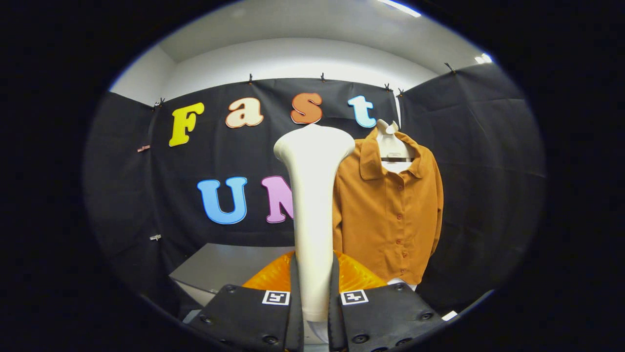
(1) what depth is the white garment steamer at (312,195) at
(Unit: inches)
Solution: Around 4.9 inches
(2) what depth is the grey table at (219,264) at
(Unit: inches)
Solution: Around 15.7 inches
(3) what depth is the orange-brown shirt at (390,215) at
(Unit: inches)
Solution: Around 16.1 inches
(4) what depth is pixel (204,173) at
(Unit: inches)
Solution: Around 30.5 inches
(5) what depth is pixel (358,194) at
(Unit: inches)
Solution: Around 16.0 inches
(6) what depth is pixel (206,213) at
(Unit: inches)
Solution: Around 31.0 inches
